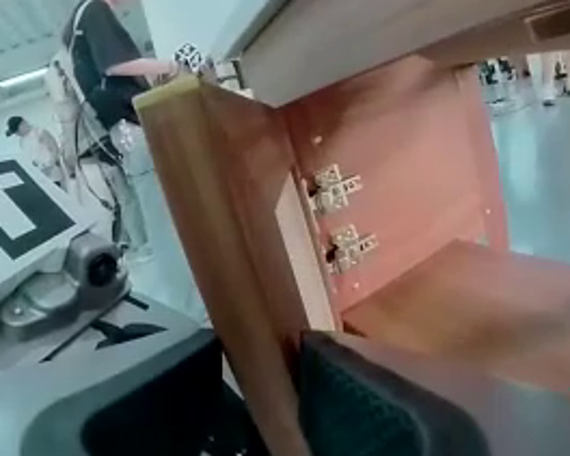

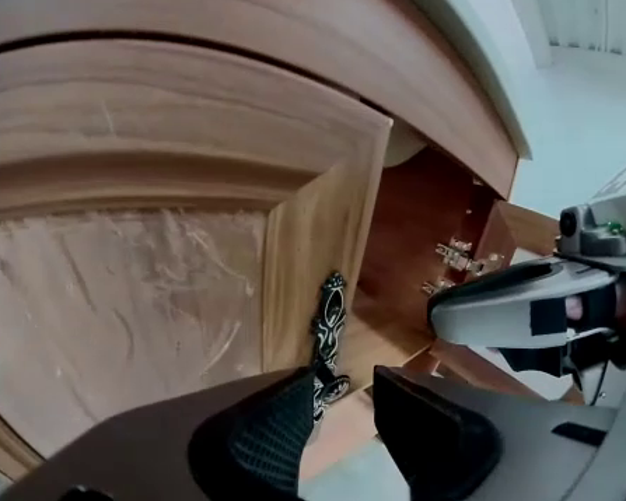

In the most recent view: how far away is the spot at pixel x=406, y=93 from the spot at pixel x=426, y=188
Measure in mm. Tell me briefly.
They're about 314 mm apart.

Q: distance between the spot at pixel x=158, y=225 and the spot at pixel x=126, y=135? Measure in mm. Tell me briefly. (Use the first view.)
About 358 mm apart.

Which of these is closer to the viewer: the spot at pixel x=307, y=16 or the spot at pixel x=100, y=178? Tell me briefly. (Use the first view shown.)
I'd say the spot at pixel x=307, y=16.

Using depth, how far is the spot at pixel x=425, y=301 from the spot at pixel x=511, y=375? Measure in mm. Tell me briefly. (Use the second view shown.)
roughly 203 mm

